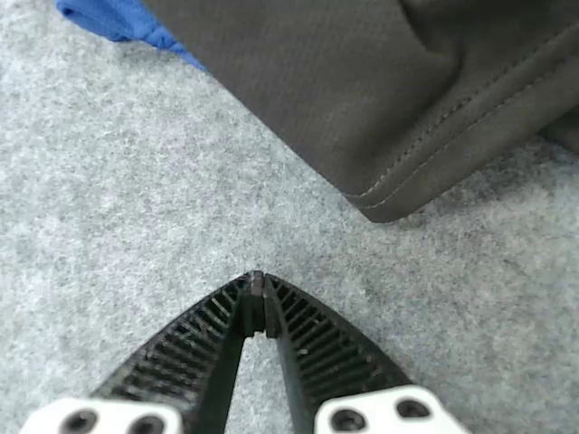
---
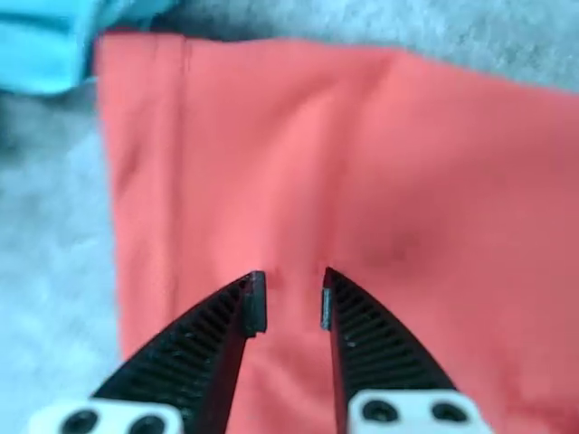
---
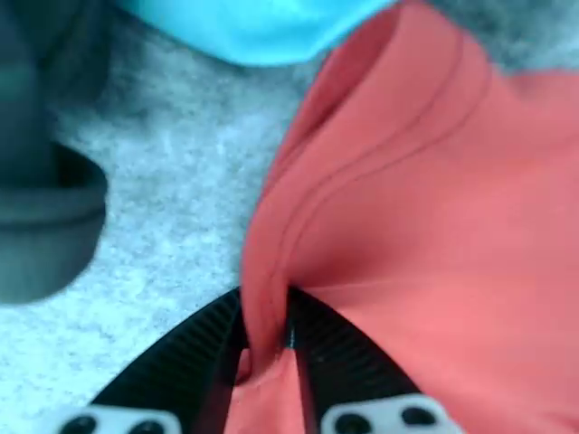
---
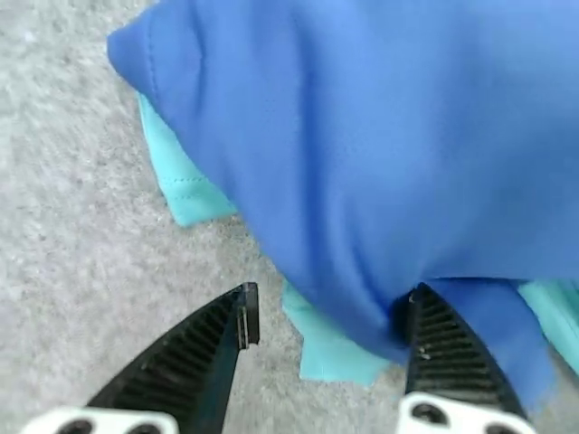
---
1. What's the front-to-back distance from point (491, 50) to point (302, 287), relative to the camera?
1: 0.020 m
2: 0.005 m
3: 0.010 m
1
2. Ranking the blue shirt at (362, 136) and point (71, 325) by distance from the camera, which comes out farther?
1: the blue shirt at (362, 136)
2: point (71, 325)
2
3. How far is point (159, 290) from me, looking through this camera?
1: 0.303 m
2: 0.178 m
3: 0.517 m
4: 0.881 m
2
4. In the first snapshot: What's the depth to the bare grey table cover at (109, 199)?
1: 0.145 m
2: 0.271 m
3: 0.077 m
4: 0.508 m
1
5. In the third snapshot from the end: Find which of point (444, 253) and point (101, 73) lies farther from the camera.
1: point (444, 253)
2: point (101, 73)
1
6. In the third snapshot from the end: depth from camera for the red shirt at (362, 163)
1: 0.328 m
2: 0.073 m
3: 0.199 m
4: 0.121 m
4
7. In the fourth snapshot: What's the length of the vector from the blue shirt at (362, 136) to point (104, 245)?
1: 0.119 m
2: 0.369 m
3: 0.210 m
1
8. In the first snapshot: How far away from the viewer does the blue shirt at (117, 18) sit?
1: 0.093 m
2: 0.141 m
2
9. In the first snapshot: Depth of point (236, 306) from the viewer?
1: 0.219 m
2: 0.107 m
2
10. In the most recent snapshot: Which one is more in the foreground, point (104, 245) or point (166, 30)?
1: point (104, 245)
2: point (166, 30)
2
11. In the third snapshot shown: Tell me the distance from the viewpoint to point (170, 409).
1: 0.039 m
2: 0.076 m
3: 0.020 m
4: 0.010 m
2
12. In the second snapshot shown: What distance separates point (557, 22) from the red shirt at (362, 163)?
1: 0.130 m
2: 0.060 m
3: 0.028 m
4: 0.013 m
2
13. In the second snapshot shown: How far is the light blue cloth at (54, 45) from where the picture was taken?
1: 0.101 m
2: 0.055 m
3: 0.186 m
1
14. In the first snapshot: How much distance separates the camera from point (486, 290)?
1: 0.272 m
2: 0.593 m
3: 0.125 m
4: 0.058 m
3
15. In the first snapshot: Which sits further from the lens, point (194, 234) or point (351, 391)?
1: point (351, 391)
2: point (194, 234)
2
